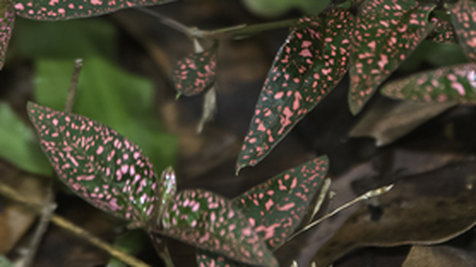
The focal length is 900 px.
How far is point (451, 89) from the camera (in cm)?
19.9
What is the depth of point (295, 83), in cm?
22.2
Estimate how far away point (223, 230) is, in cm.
20.5
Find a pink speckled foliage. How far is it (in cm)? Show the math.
Position in the image: (142, 189)
Opposite edges: (29, 118), (274, 266)
Size in the image = √((274 − 29)² + (266 − 118)²) = 286 px
True size ≈ 6.9 cm
Depth = focal length × true size ÷ size in the image = 900 × 6.9 ÷ 286 = 21.7 cm
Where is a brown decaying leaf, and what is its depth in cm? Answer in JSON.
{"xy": [427, 207], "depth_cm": 23.9}
